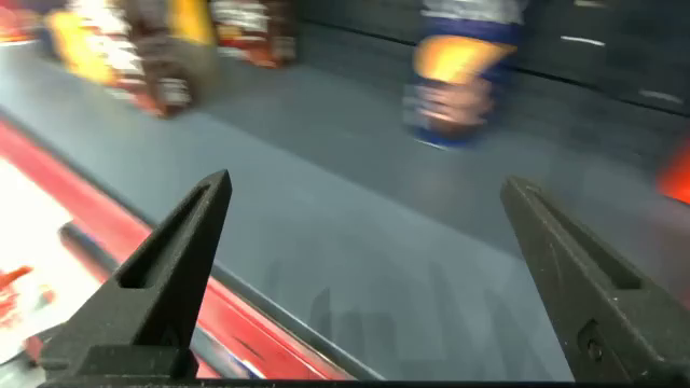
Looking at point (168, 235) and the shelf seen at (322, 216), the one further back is the shelf seen at (322, 216).
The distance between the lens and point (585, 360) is 0.083 m.
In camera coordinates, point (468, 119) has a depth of 0.333 m.
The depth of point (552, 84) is 0.342 m.
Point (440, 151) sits 0.346 m from the camera.
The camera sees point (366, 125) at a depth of 0.377 m.
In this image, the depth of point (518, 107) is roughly 0.369 m.
